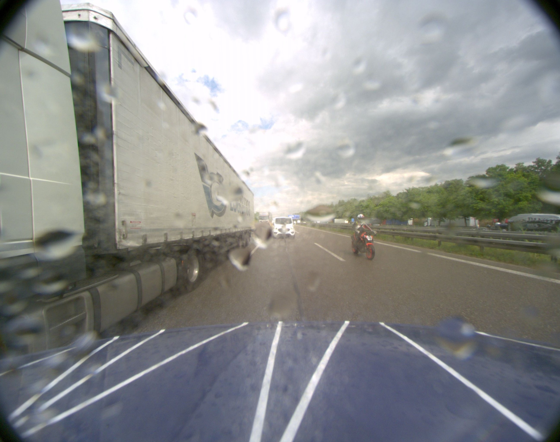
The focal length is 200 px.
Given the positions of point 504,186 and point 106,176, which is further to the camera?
point 504,186

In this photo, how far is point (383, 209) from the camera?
67.7m

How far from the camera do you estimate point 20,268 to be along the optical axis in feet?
4.93

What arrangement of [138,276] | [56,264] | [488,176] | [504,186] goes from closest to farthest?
[56,264]
[138,276]
[504,186]
[488,176]

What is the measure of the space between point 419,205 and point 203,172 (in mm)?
57514

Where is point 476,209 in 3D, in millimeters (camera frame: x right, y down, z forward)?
(34792, -2411, 35018)

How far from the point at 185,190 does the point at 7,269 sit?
2964 mm

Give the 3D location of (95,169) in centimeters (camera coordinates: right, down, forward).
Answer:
(-211, -61, 224)

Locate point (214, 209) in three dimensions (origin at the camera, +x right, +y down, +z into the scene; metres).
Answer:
(-2.02, -0.43, 5.96)

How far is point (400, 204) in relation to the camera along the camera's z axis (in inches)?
2328

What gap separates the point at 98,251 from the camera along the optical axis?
223 cm

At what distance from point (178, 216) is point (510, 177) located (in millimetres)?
50098

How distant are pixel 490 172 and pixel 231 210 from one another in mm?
51050

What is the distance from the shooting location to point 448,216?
48.9 m

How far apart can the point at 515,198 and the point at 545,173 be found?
5720 centimetres

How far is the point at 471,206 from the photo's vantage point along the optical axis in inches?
1386

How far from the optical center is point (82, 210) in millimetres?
2078

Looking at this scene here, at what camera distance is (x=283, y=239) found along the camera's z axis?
17.5 metres

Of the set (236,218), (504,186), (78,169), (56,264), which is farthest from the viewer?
(504,186)

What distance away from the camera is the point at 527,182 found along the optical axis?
33345 mm

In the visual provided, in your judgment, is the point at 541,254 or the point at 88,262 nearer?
the point at 88,262

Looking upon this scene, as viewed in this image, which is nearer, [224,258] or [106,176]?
[106,176]

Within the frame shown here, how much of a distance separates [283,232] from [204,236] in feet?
42.8
